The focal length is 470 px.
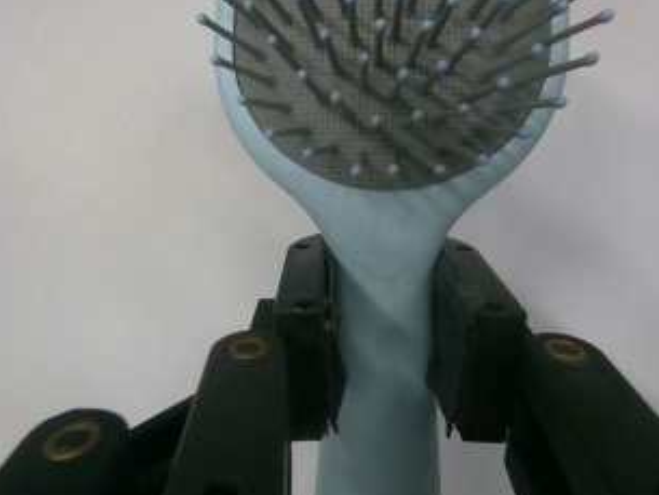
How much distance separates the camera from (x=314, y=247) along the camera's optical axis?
0.10 m

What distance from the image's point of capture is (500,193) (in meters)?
0.20

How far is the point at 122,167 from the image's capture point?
8.55 inches

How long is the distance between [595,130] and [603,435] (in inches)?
7.72

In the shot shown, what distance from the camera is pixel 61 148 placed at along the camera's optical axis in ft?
0.73

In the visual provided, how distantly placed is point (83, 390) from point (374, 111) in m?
0.17

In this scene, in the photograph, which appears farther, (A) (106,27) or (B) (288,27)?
(A) (106,27)

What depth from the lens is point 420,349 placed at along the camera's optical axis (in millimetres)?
92

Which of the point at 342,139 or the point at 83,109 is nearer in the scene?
the point at 342,139

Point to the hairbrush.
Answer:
[394,154]

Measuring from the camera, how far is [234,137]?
21.9 centimetres

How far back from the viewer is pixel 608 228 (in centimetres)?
19.7

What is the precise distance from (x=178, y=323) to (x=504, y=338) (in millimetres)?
151

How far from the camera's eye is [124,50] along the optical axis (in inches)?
9.34

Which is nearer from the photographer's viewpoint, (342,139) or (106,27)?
(342,139)

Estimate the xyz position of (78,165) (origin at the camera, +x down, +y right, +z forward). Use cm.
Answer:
(-3.8, -11.6, 21.8)

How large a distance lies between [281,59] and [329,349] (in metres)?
0.05

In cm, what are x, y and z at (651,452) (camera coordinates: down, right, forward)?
(2.2, 3.5, 5.1)
